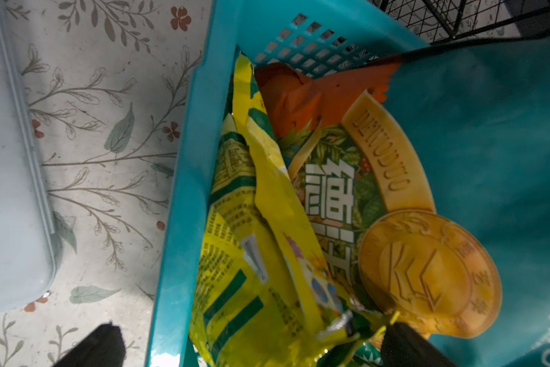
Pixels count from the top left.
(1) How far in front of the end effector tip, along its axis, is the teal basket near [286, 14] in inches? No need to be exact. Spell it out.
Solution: Four inches
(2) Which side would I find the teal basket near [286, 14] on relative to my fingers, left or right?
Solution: Right
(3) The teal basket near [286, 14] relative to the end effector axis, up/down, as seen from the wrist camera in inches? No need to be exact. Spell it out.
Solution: Four inches up
